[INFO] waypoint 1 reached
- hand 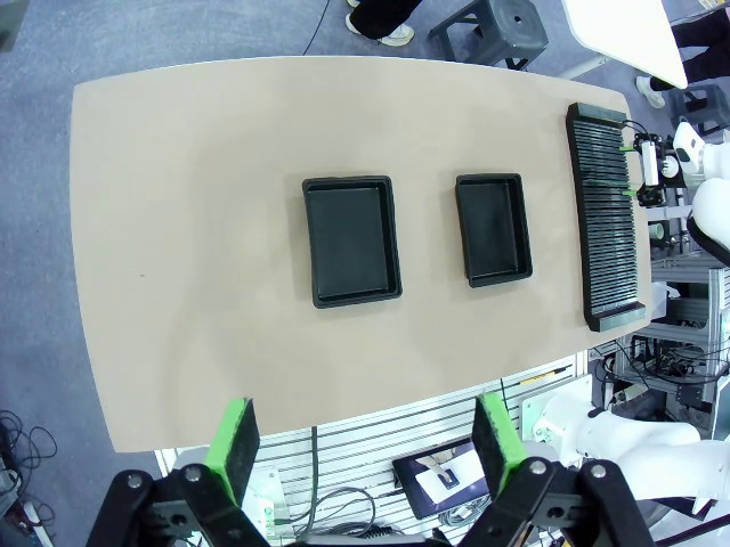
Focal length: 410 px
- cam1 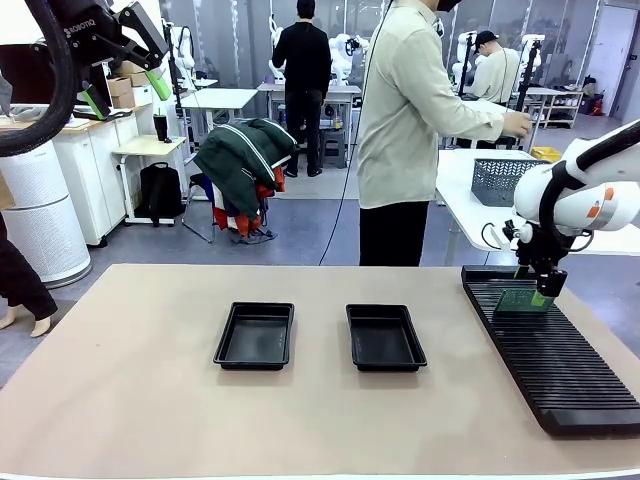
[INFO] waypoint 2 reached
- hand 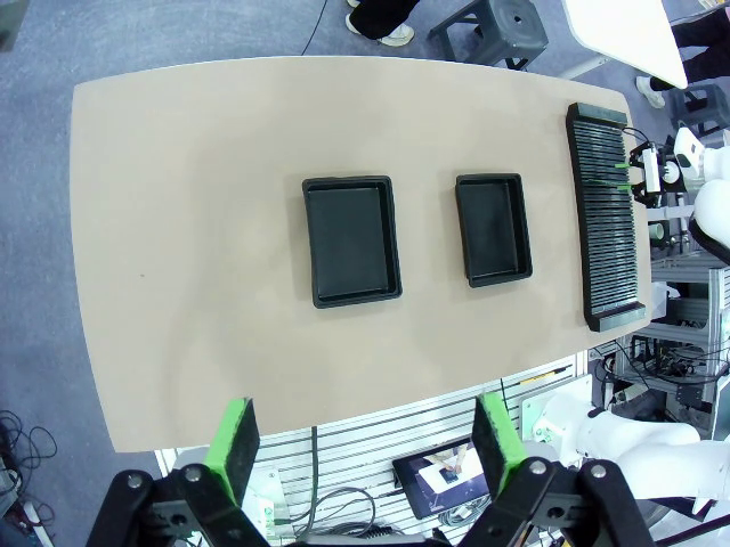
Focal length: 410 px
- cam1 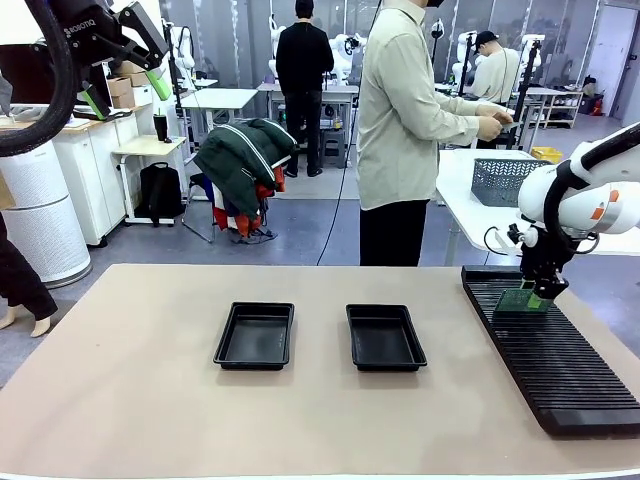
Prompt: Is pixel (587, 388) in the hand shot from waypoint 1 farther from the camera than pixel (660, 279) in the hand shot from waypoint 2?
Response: no

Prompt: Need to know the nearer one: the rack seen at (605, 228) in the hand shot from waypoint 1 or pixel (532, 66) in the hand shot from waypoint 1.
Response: rack seen at (605, 228) in the hand shot from waypoint 1

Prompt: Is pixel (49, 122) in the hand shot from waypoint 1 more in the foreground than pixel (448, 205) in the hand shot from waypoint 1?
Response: no

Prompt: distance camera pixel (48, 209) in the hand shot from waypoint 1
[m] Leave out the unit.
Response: 1.18

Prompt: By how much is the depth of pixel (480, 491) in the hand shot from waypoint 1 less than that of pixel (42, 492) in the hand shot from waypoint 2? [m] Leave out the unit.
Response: 0.43

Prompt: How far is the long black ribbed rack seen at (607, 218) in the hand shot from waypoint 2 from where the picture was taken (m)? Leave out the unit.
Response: 0.78

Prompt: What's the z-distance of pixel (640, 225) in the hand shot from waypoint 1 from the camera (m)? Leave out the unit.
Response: 0.84

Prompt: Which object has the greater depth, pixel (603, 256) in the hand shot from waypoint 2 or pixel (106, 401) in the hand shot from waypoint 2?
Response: pixel (603, 256) in the hand shot from waypoint 2

